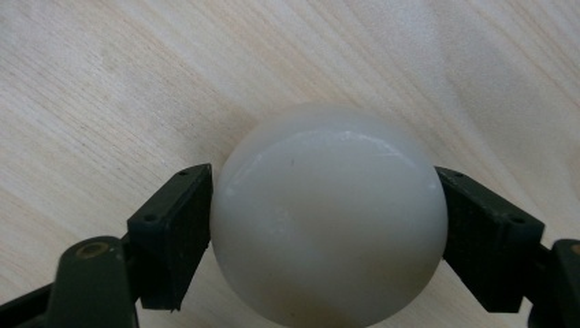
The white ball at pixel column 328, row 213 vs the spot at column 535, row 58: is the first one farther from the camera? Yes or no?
No.
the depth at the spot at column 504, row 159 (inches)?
The camera is 4.4 inches from the spot at column 504, row 159.
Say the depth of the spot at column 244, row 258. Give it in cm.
It's roughly 7.9 centimetres from the lens.
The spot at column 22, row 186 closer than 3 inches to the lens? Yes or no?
No.
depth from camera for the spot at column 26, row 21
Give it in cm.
I'd say 9.8 centimetres.
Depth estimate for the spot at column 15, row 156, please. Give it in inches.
4.4 inches from the camera.
